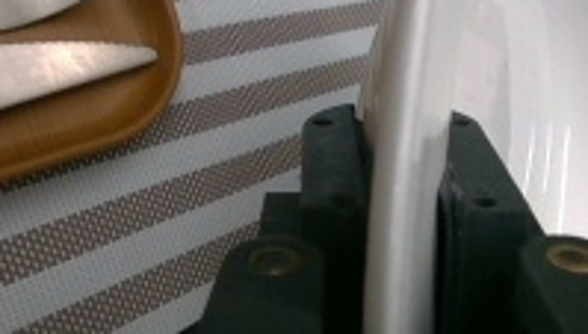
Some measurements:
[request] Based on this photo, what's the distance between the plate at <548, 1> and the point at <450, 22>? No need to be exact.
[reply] around 11 cm
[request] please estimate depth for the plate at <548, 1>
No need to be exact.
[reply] around 17 cm
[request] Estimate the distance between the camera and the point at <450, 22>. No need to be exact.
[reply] around 8 cm
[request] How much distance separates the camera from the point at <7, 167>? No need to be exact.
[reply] around 16 cm
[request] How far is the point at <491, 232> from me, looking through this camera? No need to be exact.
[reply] around 8 cm
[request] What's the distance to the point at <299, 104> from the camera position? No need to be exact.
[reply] around 24 cm
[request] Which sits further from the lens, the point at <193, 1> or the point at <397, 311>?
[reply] the point at <193, 1>
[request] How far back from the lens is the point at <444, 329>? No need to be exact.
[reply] around 8 cm
